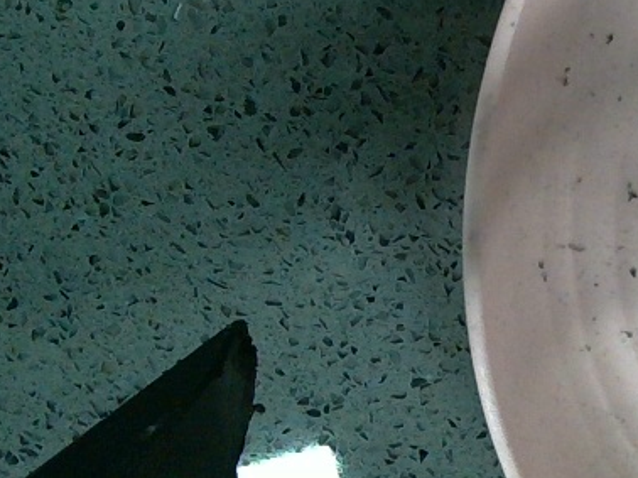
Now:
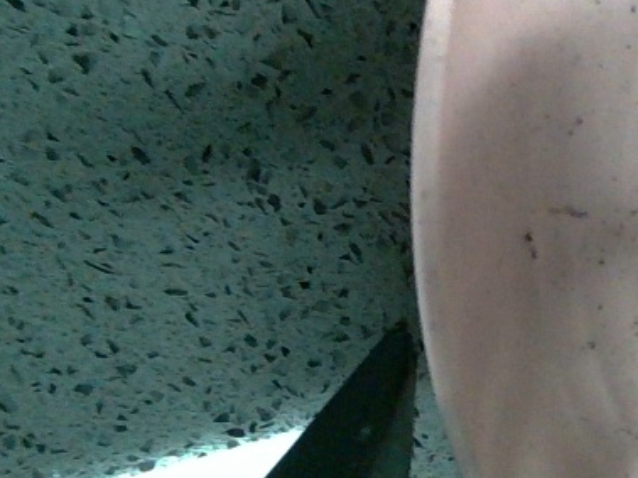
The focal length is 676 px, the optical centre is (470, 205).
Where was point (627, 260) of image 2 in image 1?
[615, 284]
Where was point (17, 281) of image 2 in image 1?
[157, 293]
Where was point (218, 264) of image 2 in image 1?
[306, 282]
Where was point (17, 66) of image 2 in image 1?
[167, 135]
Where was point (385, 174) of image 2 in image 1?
[433, 217]
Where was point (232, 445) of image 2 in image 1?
[309, 422]
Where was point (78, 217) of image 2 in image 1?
[204, 245]
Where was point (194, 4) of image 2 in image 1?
[297, 91]
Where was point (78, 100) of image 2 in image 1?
[209, 160]
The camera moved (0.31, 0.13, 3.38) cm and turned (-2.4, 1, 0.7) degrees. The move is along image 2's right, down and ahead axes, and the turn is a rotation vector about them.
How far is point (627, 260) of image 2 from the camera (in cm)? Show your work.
Same point in image 1: (615, 284)
Lens distortion: small
Without the rotation = (615, 284) rotated by (2.4, -1, -0.7) degrees = (603, 254)
Disparity in x = 603 - 627 = -24 px
Pixels from centre = 603 - 470 = 133 px
Depth = (focal length * move right - pixels from centre * move ahead) / disparity = (676 * 0.31 - 133 * 3.38) / (-24) = (209.56 - 449.54) / (-24) = -239.98 / (-24) = 10.0 cm
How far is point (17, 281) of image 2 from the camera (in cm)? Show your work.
Same point in image 1: (157, 293)
Lens distortion: small
Without the rotation = (157, 293) rotated by (2.4, -1, -0.7) degrees = (145, 269)
Disparity in x = 145 - 17 = 128 px
Pixels from centre = 145 - 470 = -325 px
Depth = (focal length * move right - pixels from centre * move ahead) / disparity = (676 * 0.31 - (-325) * 3.38) / 128 = (209.56 - (-1098.5)) / 128 = 1308.06 / 128 = 10.2 cm
